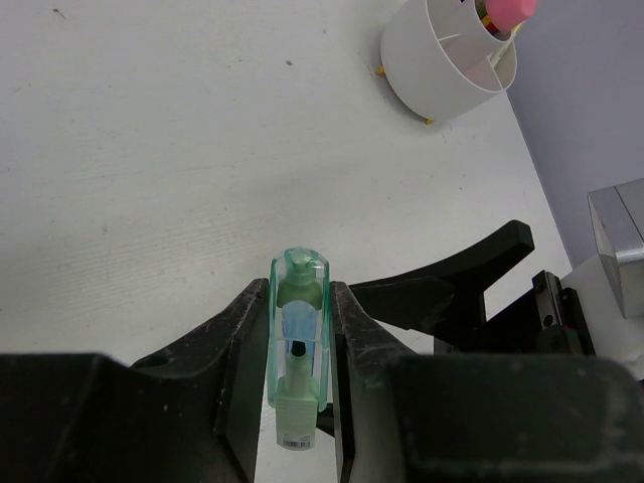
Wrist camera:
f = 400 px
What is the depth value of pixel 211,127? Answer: 0.359 m.
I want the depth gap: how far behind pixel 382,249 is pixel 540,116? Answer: 0.211 m.
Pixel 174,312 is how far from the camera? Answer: 0.312 m.
